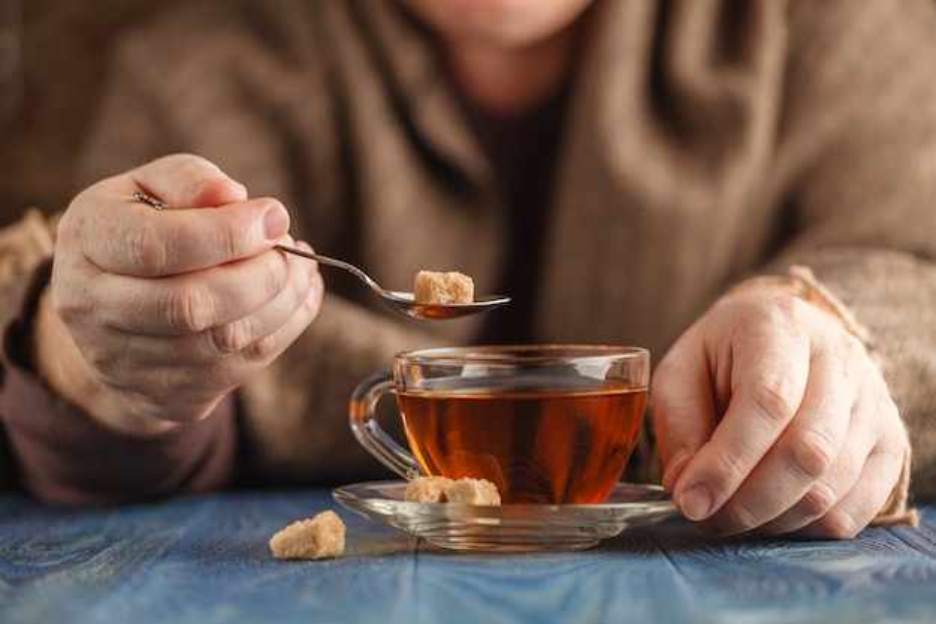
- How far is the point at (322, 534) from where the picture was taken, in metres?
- 0.615 m
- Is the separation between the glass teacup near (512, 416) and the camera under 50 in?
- yes
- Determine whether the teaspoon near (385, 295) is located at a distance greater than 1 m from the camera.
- no
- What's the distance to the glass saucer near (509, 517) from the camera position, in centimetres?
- 59.0 cm
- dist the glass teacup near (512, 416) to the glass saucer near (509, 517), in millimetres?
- 50 mm
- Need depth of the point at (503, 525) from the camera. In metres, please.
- 0.597 m
